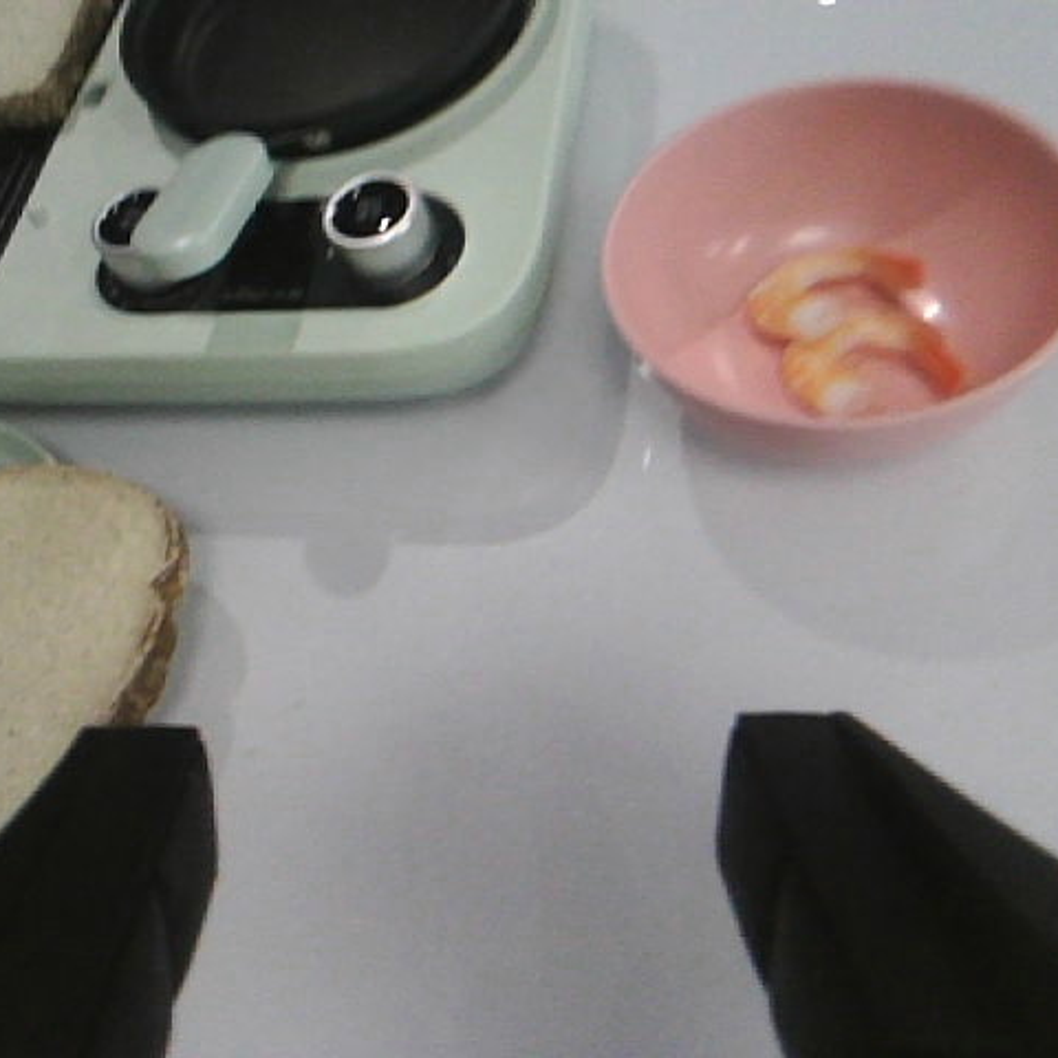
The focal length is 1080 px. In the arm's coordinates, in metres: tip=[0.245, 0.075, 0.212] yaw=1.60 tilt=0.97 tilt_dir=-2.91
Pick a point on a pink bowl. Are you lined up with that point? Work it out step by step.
Pink bowl: pixel (920, 170)
Where the gripper would land if lowered straight down: (689, 1040)
Error right in the picture: about 0.106 m
Error up in the picture: about 0.231 m
Picture right, in the arm's axes = (cos(yaw), sin(yaw)) = (cos(1.60), sin(1.60)) = (-0.029, 1.000)
Picture up, in the arm's axes = (-sin(yaw), cos(yaw)) = (-1.000, -0.029)
Move = error right * picture right + error up * picture up = 0.106 * (-0.029, 1.000) + 0.231 * (-1.000, -0.029) = (-0.234, 0.099) m
Goal = tip + move = (0.245, 0.075) + (-0.234, 0.099) = (0.011, 0.174) m
Length of the move = sqrt((-0.234)^2 + 0.099^2) = 0.254 m
Lined up (within 0.02 m)? 0.254 >= 0.02, so no
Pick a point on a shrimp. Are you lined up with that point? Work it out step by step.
Shrimp: pixel (787, 307)
Where the gripper would land if lowered straight down: (689, 1040)
Error right in the picture: about 0.061 m
Error up in the picture: about 0.202 m
Picture right, in the arm's axes = (cos(yaw), sin(yaw)) = (cos(1.60), sin(1.60)) = (-0.029, 1.000)
Picture up, in the arm's axes = (-sin(yaw), cos(yaw)) = (-1.000, -0.029)
Move = error right * picture right + error up * picture up = 0.061 * (-0.029, 1.000) + 0.202 * (-1.000, -0.029) = (-0.204, 0.055) m
Goal = tip + move = (0.245, 0.075) + (-0.204, 0.055) = (0.041, 0.130) m
Length of the move = sqrt((-0.204)^2 + 0.055^2) = 0.211 m
Lined up (within 0.02 m)? 0.211 >= 0.02, so no
